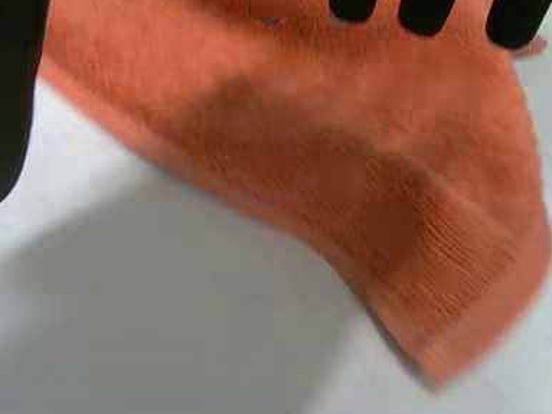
| lens-to-spot at [274, 142] distance (cm) | 21 |
| the spot at [411, 290] distance from viewpoint (cm) | 20 |
| the spot at [123, 59] → the spot at [274, 142] length (cm) | 7 |
| excess range of the spot at [123, 59] relative to the spot at [169, 326] (cm) | 6 |
| far object the spot at [46, 217] vs the spot at [464, 309] | spot at [464, 309] |
| lens-to-spot at [401, 394] distance (cm) | 18 |
